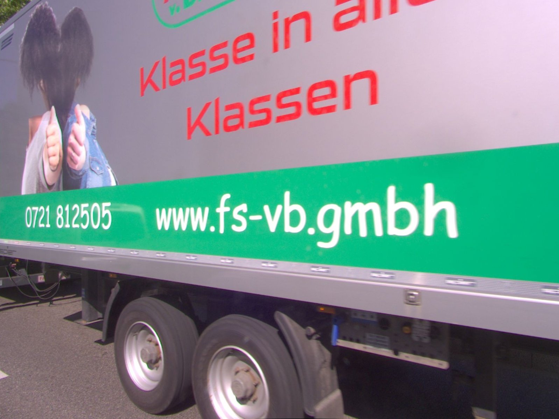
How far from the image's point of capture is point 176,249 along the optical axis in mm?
2334

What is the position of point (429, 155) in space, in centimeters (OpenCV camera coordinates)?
(65, -23, 146)

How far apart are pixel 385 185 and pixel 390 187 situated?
0.03m

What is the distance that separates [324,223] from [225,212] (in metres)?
0.68

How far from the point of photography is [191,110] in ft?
7.52

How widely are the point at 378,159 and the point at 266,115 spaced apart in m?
0.77

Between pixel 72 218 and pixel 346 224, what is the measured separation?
5.91 m

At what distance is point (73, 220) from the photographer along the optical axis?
6.12 m

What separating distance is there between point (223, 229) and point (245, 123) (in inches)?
24.2

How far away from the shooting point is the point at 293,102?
5.25 feet

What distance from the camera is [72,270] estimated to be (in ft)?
19.7

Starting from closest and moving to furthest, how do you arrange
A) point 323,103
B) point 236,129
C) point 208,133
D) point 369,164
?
point 369,164 → point 323,103 → point 236,129 → point 208,133

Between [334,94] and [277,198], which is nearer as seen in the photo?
[334,94]

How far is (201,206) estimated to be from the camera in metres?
2.21

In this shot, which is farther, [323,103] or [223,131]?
[223,131]

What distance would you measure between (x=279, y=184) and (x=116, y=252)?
5.07 ft

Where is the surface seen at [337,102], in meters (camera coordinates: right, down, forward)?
(0.26, -0.46, 1.51)

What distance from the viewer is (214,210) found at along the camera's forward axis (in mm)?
2142

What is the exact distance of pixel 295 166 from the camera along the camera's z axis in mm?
1637

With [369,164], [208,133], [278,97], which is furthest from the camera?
[208,133]

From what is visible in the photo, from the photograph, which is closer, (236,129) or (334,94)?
(334,94)

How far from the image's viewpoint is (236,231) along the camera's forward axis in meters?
2.02

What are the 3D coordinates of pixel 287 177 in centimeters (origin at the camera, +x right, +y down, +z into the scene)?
(4, -15, 169)
